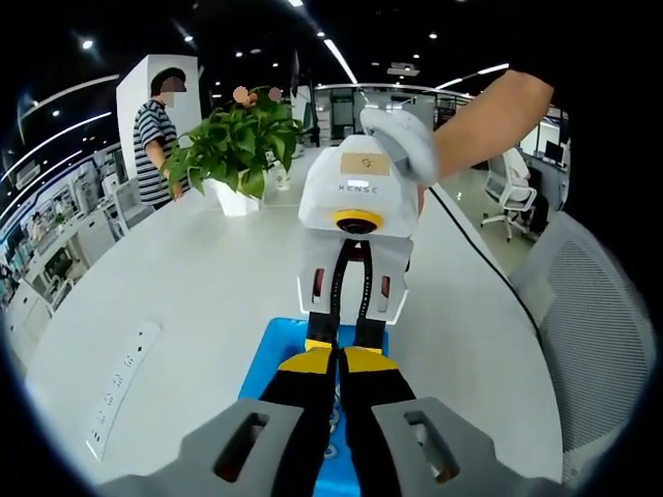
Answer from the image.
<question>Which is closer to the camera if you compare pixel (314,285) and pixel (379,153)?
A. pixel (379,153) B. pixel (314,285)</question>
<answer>A</answer>
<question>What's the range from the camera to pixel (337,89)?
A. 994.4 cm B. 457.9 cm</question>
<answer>B</answer>
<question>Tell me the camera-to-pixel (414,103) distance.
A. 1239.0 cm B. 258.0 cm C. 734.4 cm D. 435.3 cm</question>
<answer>D</answer>
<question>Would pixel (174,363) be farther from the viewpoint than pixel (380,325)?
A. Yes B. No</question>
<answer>A</answer>
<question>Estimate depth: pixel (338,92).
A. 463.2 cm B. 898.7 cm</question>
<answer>A</answer>
